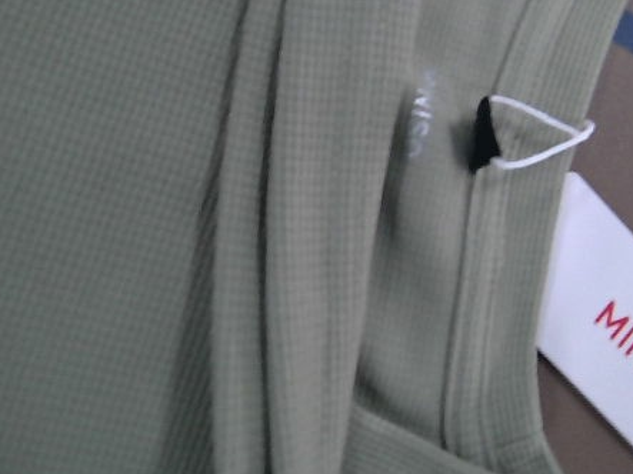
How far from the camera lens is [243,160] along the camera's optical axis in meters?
0.153

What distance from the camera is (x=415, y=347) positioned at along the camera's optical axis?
6.41 inches

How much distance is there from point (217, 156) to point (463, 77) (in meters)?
0.065

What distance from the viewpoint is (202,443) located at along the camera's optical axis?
15.4cm

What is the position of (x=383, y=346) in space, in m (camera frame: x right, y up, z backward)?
(0.016, -0.027, -0.162)

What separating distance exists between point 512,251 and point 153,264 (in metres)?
0.089

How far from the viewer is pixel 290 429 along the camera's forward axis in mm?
154

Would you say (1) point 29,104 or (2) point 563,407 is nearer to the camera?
(1) point 29,104

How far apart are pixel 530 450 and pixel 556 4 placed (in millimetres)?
118

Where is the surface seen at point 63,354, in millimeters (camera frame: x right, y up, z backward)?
(-55, -26, -147)

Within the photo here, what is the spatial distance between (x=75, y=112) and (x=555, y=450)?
0.487 ft

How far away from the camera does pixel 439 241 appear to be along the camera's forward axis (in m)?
0.162

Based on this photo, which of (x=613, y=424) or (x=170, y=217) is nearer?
(x=170, y=217)

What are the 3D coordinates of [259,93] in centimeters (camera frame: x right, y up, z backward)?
(-1.3, 3.3, -15.3)

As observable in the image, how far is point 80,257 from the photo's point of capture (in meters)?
0.147

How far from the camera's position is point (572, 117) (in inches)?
6.77

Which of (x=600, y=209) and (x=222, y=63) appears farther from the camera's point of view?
(x=600, y=209)

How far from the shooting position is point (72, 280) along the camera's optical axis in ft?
0.483

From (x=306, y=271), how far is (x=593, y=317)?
8.5 cm

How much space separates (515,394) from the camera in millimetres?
170

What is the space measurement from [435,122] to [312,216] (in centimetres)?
4.0
